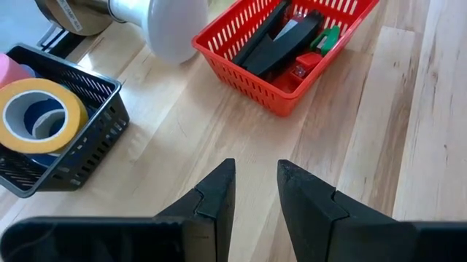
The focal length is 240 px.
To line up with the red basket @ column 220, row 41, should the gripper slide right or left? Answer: left
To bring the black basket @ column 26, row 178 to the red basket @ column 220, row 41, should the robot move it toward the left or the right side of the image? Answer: right
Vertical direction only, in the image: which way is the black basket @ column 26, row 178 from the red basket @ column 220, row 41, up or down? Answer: down
